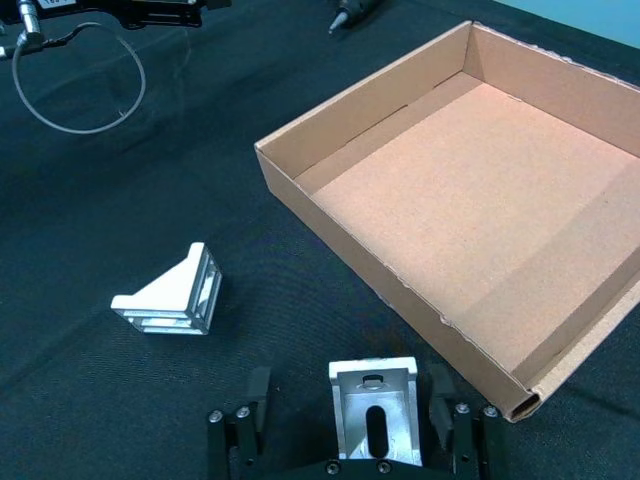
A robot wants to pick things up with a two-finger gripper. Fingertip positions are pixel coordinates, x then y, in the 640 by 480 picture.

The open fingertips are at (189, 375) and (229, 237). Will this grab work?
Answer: Yes

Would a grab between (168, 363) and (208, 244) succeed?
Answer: Yes

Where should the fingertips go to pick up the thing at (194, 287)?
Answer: [[121, 345], [232, 255]]

